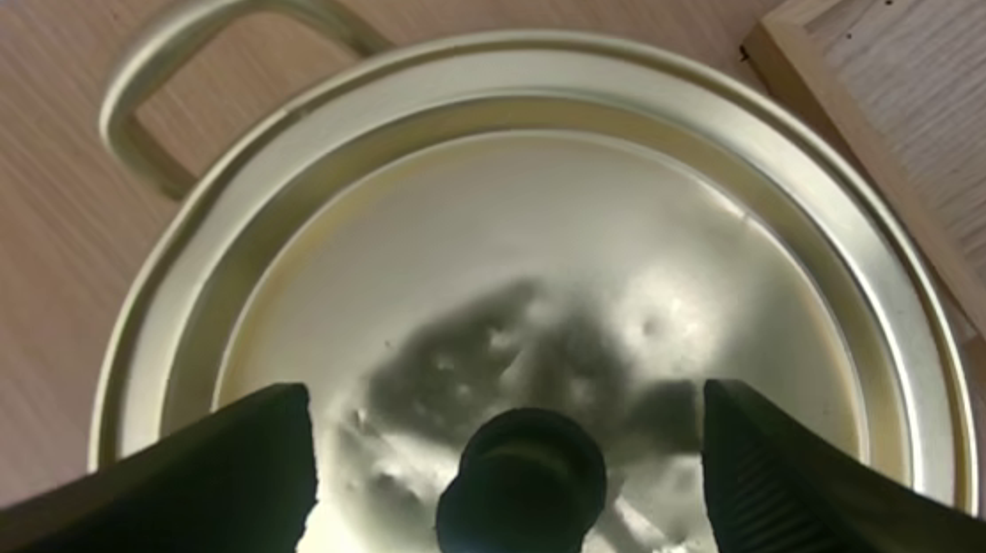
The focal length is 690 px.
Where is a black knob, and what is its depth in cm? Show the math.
Pixel: (518, 500)
Endpoints: (459, 470), (584, 537)
Size in the image = sqrt((584 - 459)**2 + (537 - 470)**2) = 142 px
Physical size ~ 2.3 cm
Distance from the camera = focal length * physical size / size in the image = 690 * 2.3 / 142 = 11.2 cm
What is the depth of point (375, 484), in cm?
13.5
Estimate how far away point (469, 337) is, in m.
0.135
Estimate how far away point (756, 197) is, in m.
0.137
